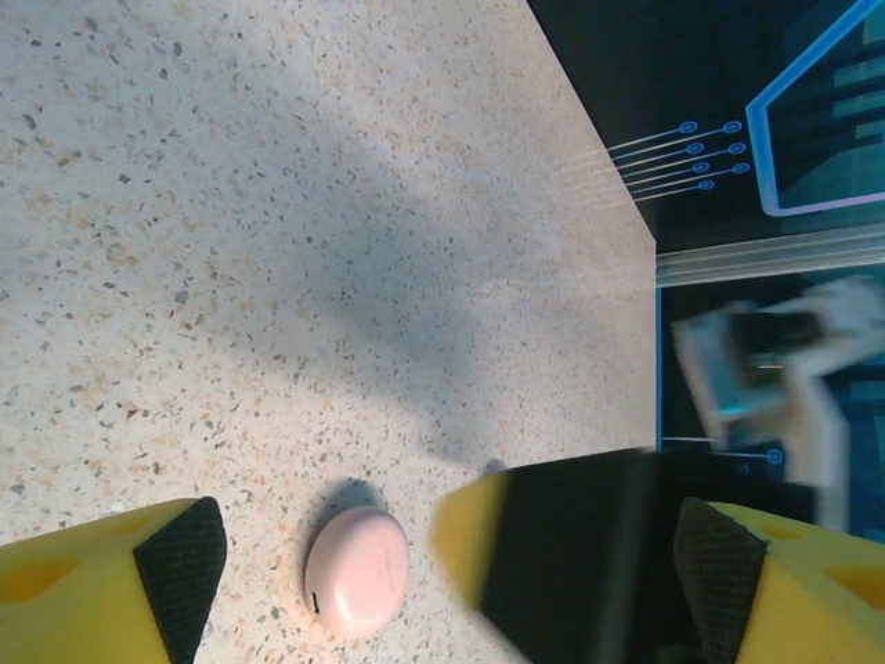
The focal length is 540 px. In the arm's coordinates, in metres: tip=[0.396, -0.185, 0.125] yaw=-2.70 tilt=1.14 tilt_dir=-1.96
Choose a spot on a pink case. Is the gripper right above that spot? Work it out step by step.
Pink case: at (357, 570)
Where the gripper would land: (115, 487)
Gap right in the picture ≈ 0.085 m
Gap up in the picture ≈ -0.037 m
Picture right, in the arm's axes = (cos(yaw), sin(yaw)) = (cos(-2.70), sin(-2.70)) = (-0.904, -0.427)
Picture up, in the arm's axes = (-sin(yaw), cos(yaw)) = (0.427, -0.904)
Move = gap right * picture right + gap up * picture up = 0.085 * (-0.904, -0.427) + (-0.037) * (0.427, -0.904) = (-0.093, -0.003) m
Goal = tip + move = (0.396, -0.185) + (-0.093, -0.003) = (0.303, -0.188) m
Length of the move = sqrt((-0.093)^2 + (-0.003)^2) = 0.093 m
Lined up (within 0.02 m)? 0.093 >= 0.02, so no
